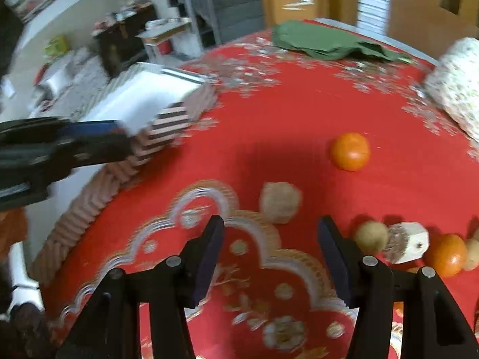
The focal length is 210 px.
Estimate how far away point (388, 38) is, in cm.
38.3
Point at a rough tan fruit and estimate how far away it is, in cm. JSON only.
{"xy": [371, 234], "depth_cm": 11.7}
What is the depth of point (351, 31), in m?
0.400
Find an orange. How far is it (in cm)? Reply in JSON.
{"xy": [349, 151], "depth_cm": 15.4}
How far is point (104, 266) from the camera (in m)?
0.131
